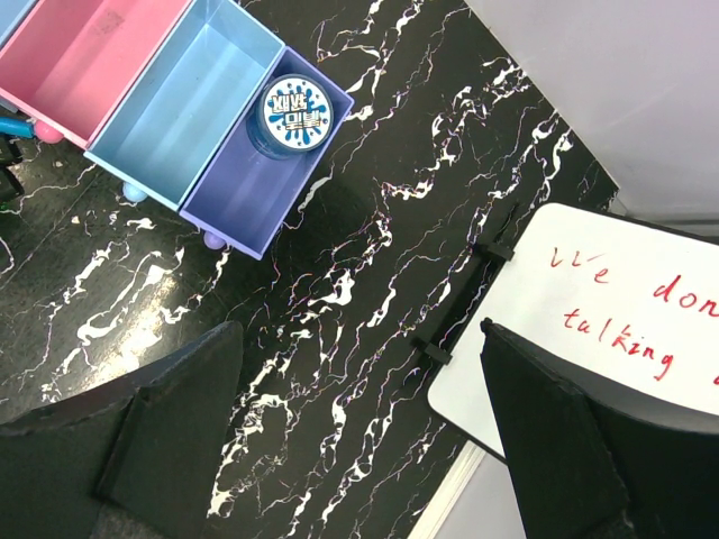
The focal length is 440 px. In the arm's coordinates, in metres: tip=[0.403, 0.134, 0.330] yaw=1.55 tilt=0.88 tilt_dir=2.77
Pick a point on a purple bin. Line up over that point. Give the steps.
Purple bin: pixel (242, 215)
Spot straight below the gripper: (244, 276)
Offset right in the picture: about -0.001 m
Offset up in the picture: about 0.061 m
Picture right, in the arm's axes = (cos(yaw), sin(yaw)) = (cos(1.55), sin(1.55)) = (0.021, 1.000)
Picture up, in the arm's axes = (-sin(yaw), cos(yaw)) = (-1.000, 0.021)
Move = offset right * picture right + offset up * picture up = -0.001 * (0.021, 1.000) + 0.061 * (-1.000, 0.021) = (-0.061, 0.000) m
New position = tip + move = (0.403, 0.134) + (-0.061, 0.000) = (0.342, 0.134) m
Distance to move = sqrt((-0.061)^2 + 0.000^2) = 0.061 m
Lined up before moving (within 0.02 m)? 0.061 >= 0.02, so no
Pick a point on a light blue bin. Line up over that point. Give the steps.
Light blue bin: pixel (181, 112)
Spot straight below the gripper: (244, 276)
Offset right in the picture: about -0.054 m
Offset up in the picture: about 0.154 m
Picture right, in the arm's axes = (cos(yaw), sin(yaw)) = (cos(1.55), sin(1.55)) = (0.021, 1.000)
Picture up, in the arm's axes = (-sin(yaw), cos(yaw)) = (-1.000, 0.021)
Move = offset right * picture right + offset up * picture up = -0.054 * (0.021, 1.000) + 0.154 * (-1.000, 0.021) = (-0.155, -0.051) m
New position = tip + move = (0.403, 0.134) + (-0.155, -0.051) = (0.248, 0.083) m
Distance to move = sqrt((-0.155)^2 + (-0.051)^2) = 0.163 m
Lined up before moving (within 0.02 m)? 0.163 >= 0.02, so no
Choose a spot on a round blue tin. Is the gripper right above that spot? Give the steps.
Round blue tin: pixel (294, 112)
Spot straight below the gripper: (244, 276)
Offset right in the picture: about 0.036 m
Offset up in the picture: about 0.143 m
Picture right, in the arm's axes = (cos(yaw), sin(yaw)) = (cos(1.55), sin(1.55)) = (0.021, 1.000)
Picture up, in the arm's axes = (-sin(yaw), cos(yaw)) = (-1.000, 0.021)
Move = offset right * picture right + offset up * picture up = 0.036 * (0.021, 1.000) + 0.143 * (-1.000, 0.021) = (-0.142, 0.039) m
New position = tip + move = (0.403, 0.134) + (-0.142, 0.039) = (0.261, 0.173) m
Distance to move = sqrt((-0.142)^2 + 0.039^2) = 0.147 m
Lined up (within 0.02 m)? 0.147 >= 0.02, so no
